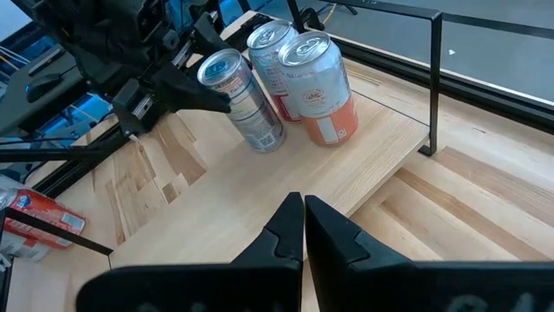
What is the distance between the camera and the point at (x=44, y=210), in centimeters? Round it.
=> That's 45 cm.
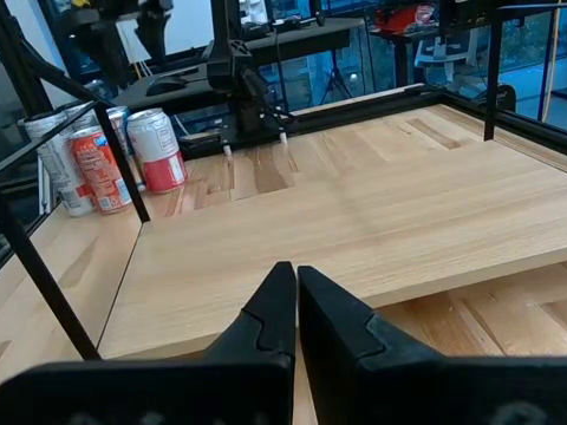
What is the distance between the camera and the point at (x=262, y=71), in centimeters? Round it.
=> That's 116 cm.
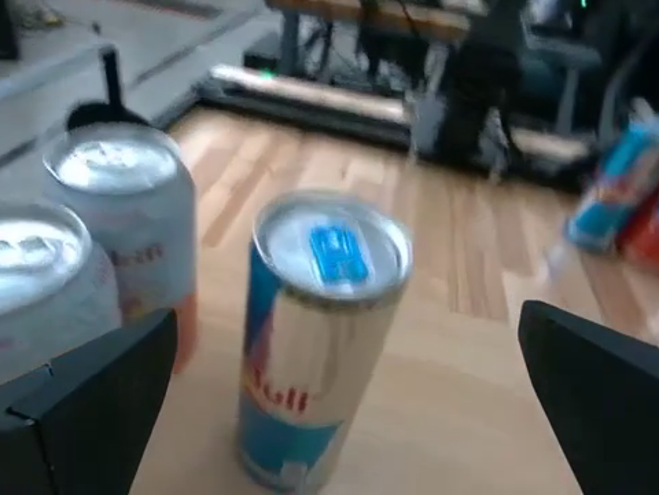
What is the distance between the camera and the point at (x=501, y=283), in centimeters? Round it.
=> That's 44 cm.
